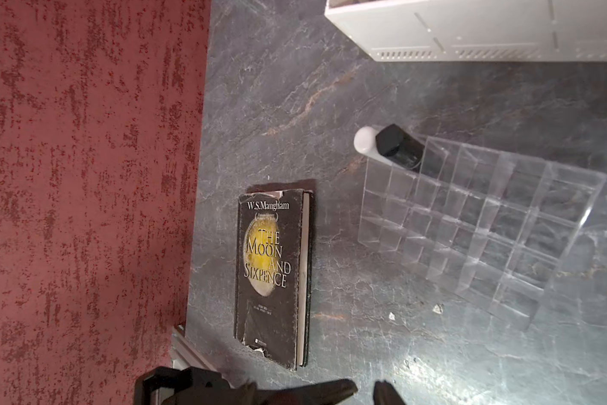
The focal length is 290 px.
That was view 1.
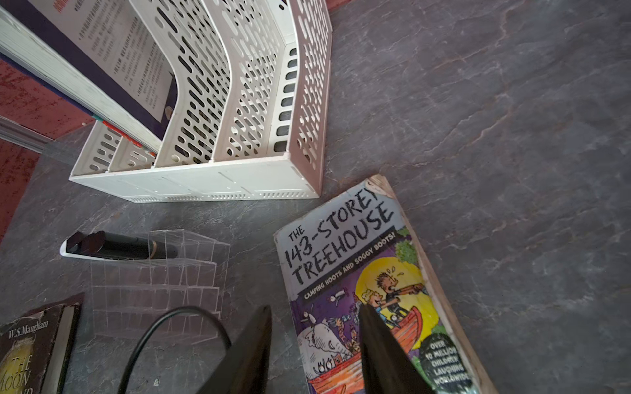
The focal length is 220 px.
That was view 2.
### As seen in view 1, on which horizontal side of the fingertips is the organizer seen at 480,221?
Right

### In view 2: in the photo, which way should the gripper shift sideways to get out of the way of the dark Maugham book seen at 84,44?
Right

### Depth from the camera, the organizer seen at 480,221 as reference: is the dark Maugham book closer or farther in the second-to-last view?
Farther

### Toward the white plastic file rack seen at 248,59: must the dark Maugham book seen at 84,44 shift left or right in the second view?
Right

